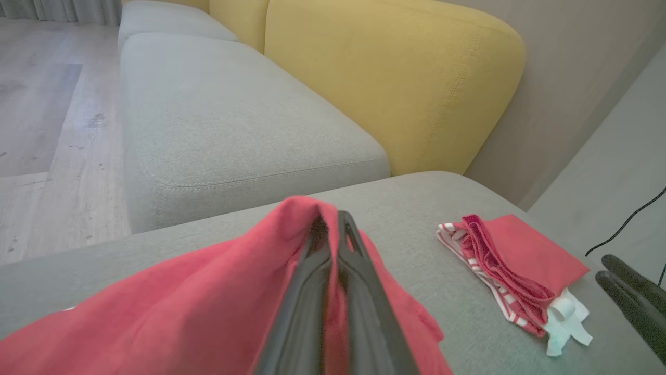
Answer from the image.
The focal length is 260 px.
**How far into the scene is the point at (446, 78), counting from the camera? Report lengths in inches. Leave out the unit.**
22.5

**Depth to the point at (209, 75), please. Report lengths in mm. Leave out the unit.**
698

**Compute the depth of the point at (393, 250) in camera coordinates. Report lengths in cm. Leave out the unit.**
31.6

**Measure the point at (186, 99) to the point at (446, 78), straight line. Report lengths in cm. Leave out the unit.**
58.9

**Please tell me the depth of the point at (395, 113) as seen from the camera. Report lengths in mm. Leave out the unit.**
684

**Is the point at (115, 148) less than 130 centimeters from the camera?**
yes

